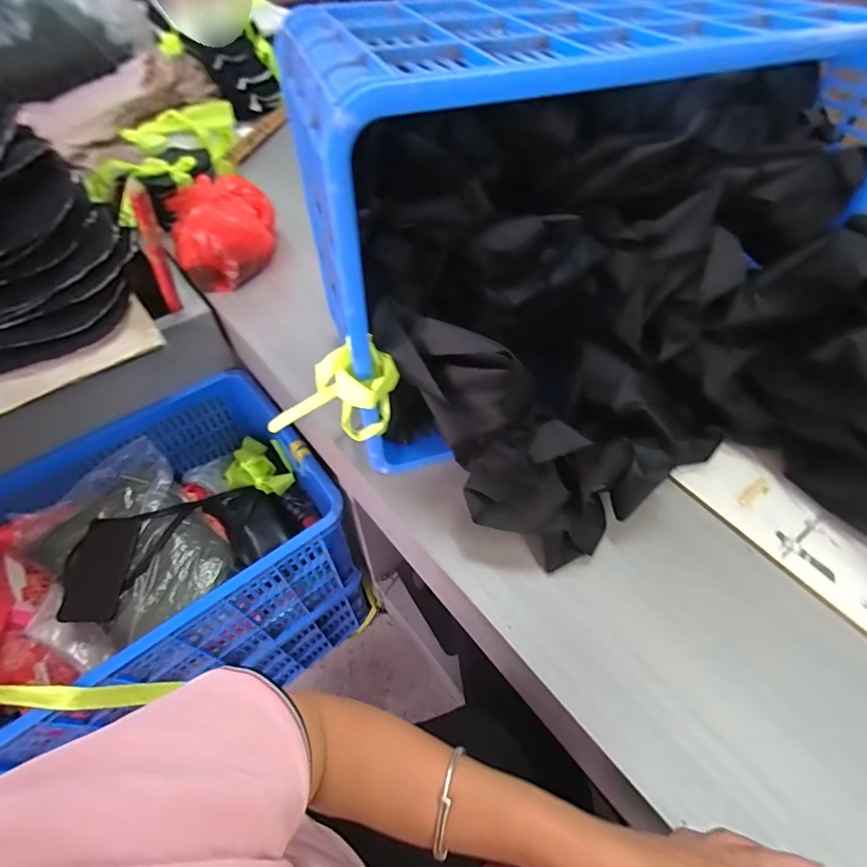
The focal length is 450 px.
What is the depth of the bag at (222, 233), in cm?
84.5
